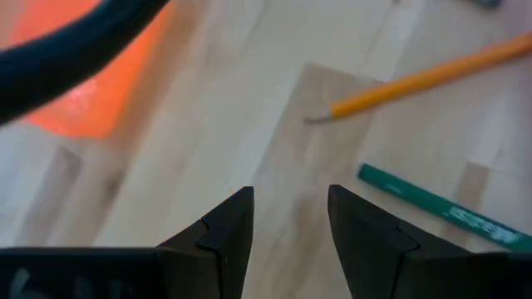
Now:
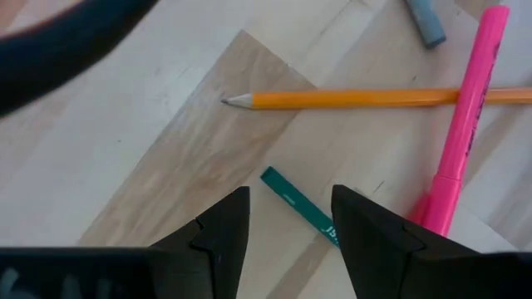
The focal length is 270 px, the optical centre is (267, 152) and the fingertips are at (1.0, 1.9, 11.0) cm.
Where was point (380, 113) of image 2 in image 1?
[463, 83]
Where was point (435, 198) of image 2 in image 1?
out of view
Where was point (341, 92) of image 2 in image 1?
[412, 76]
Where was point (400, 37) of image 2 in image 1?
[454, 15]
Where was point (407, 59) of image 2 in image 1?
[470, 28]
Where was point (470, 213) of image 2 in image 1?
out of view
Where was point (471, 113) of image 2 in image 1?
out of view
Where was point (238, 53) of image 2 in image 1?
[308, 81]
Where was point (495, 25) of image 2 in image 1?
out of view
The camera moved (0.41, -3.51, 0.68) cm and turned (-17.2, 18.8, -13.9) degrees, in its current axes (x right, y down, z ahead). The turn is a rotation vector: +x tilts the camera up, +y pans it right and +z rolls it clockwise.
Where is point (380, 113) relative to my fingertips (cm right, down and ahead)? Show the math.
Match in image 1: (463, 83)
Lens distortion: small
With the camera's turn undone = (463, 83) rotated by (17.2, -18.8, 13.9) degrees = (381, 46)
Shift in y = 46 - 113 = -67 px
Pixels from centre = 46 - 152 = -106 px
Depth = (focal length × move down - pixels from centre × move ahead) / shift = (270 × (-3.51) - (-106) × 0.68) / (-67) = (-947.7 - (-72.08)) / (-67) = -875.62 / (-67) = 13.1 cm
Right of the camera = (x - centre x) × depth / focal length = (380 - 267) × 13.1 / 270 = 5.5 cm
Down from the camera = (y - centre y) × depth / focal length = (113 - 152) × 13.1 / 270 = -1.9 cm
From the fingertips = (right, down, depth) - fingertips = (5.5, -1.9, 13.1) - (1.0, 1.9, 11.0) = (4.5, -3.8, 2.1) cm
Between the fingers? no
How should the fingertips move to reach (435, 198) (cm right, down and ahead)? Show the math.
Match in image 1: out of view, so can't triangulate
Estimated depth ≈ 12.1 cm
Right of the camera = (x - centre x) × depth / focal length = (435 - 267) × 12.1 / 270 = 7.5 cm
Down from the camera = (y - centre y) × depth / focal length = (198 - 152) × 12.1 / 270 = 2.1 cm
From the fingertips = (right, down, depth) - fingertips = (7.5, 2.1, 12.1) - (1.0, 1.9, 11.0) = (6.5, 0.2, 1.1) cm
Between the fingers? no
